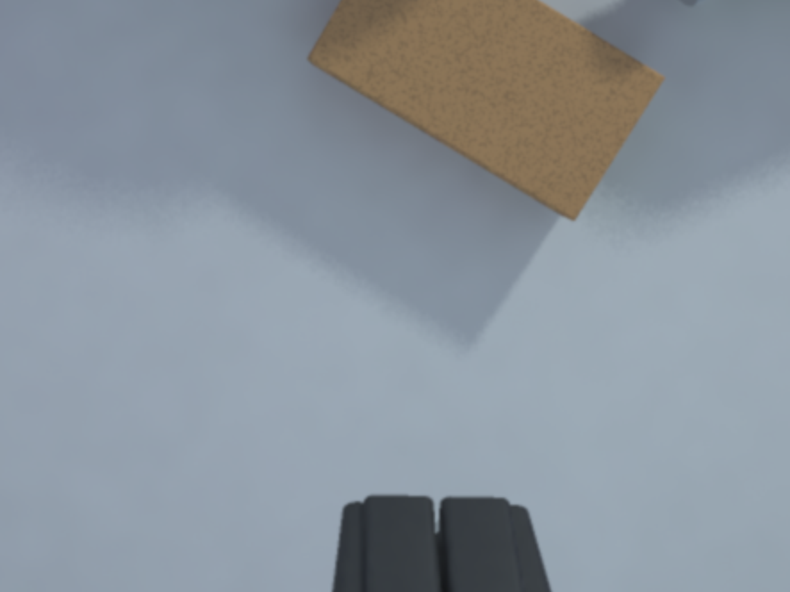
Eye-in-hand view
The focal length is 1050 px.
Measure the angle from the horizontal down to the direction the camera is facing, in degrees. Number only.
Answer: 82
